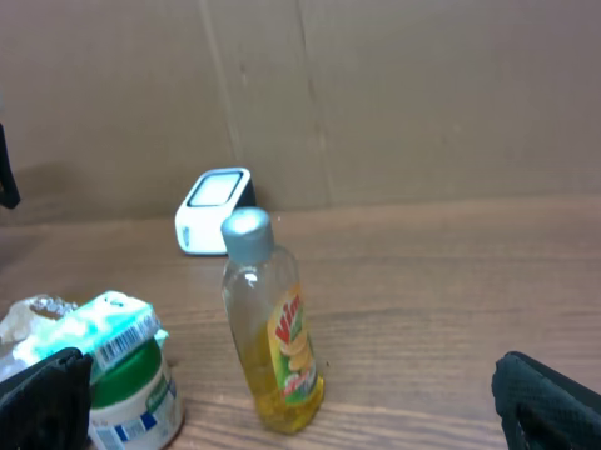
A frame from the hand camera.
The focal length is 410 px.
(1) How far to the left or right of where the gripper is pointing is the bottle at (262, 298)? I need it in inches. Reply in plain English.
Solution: Just about 1.0 inches to the left.
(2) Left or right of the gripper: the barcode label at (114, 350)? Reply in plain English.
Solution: Left, no doubt.
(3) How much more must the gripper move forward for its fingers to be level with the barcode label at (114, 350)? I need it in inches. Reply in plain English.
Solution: 5.2 inches more.
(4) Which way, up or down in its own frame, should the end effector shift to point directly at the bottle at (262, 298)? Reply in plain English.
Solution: For pointing at the bottle at (262, 298), the required vertical shift in the gripper's frame is down.
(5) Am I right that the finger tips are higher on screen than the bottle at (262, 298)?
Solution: No.
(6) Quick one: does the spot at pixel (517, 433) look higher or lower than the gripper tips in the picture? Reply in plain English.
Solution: In the picture, the spot at pixel (517, 433) appears lower than the gripper tips.
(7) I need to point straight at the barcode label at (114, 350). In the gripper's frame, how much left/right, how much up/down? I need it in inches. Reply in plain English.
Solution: Shift 4.8 inches to the left and 4.5 inches down.
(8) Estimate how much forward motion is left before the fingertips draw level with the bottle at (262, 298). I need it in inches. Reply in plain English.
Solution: 5.4 inches along the approach axis.
